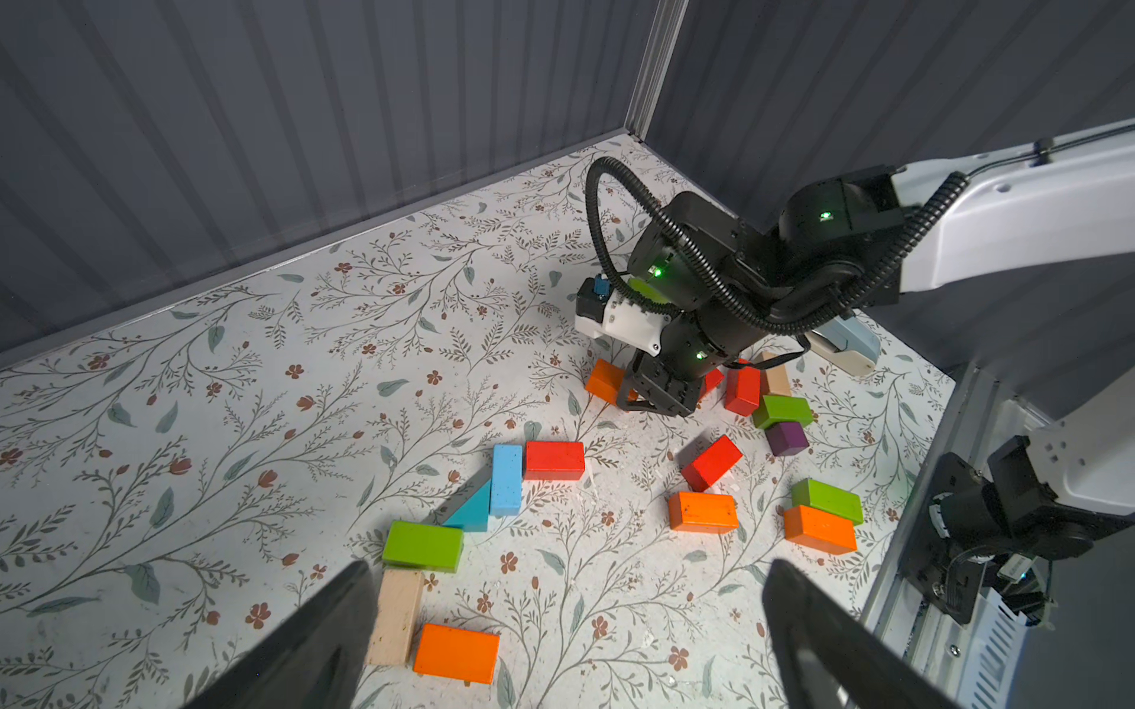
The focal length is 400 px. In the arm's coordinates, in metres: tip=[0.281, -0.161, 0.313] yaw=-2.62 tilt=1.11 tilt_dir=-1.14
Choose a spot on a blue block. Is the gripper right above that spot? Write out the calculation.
Blue block: at (506, 454)
Going straight down, the gripper lands at: (508, 641)
Error right in the picture ≈ -0.015 m
Error up in the picture ≈ 0.141 m
Picture right, in the arm's axes = (cos(yaw), sin(yaw)) = (cos(-2.62), sin(-2.62)) = (-0.867, -0.498)
Picture up, in the arm's axes = (-sin(yaw), cos(yaw)) = (0.498, -0.867)
Move = error right × picture right + error up × picture up = -0.015 × (-0.867, -0.498) + 0.141 × (0.498, -0.867) = (0.083, -0.115) m
Goal = tip + move = (0.281, -0.161) + (0.083, -0.115) = (0.364, -0.276) m
Length of the move = √(0.083² + (-0.115)²) = 0.142 m
Lined up (within 0.02 m)? 0.142 ≥ 0.02, so no
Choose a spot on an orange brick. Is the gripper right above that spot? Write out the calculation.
Orange brick: at (813, 527)
Going straight down, the gripper lands at: (508, 641)
Error right in the picture ≈ 0.300 m
Error up in the picture ≈ 0.089 m
Picture right, in the arm's axes = (cos(yaw), sin(yaw)) = (cos(-2.62), sin(-2.62)) = (-0.867, -0.498)
Picture up, in the arm's axes = (-sin(yaw), cos(yaw)) = (0.498, -0.867)
Move = error right × picture right + error up × picture up = 0.300 × (-0.867, -0.498) + 0.089 × (0.498, -0.867) = (-0.216, -0.227) m
Goal = tip + move = (0.281, -0.161) + (-0.216, -0.227) = (0.065, -0.388) m
Length of the move = √((-0.216)² + (-0.227)²) = 0.313 m
Lined up (within 0.02 m)? 0.313 ≥ 0.02, so no
